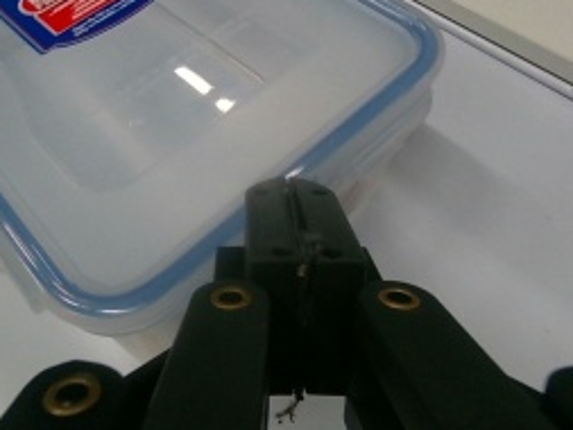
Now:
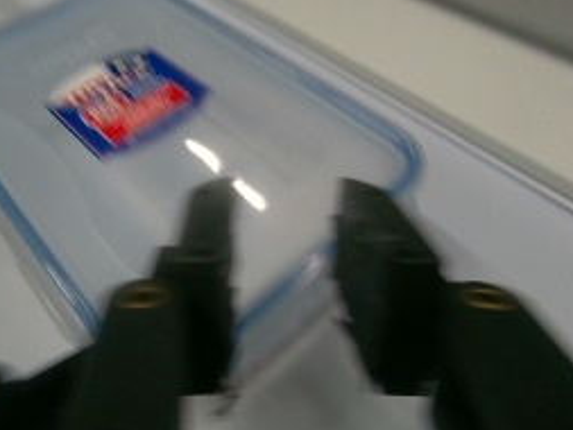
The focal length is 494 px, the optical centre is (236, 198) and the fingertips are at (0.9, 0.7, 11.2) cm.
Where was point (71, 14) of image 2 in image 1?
out of view
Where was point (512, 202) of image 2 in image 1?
[500, 86]
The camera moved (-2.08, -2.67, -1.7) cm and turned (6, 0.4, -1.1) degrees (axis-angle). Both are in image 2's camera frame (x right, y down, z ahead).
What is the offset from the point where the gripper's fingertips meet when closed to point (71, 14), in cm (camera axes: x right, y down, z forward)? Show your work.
In image 1: out of view, so can't triangulate
Depth by eye: about 23.6 cm
Right of the camera: about -8.0 cm
Down from the camera: about -8.9 cm
From the fingertips = (right, down, depth) - fingertips = (-8.0, -8.9, 23.6) - (0.9, 0.7, 11.2) = (-8.9, -9.6, 12.4) cm
Between the fingers? no
